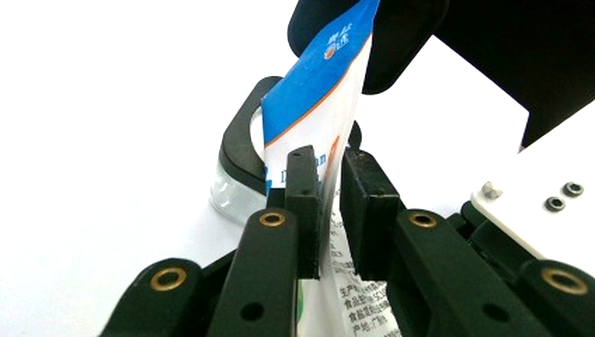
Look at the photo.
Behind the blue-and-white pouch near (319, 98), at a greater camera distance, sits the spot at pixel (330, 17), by 5.2 centimeters.
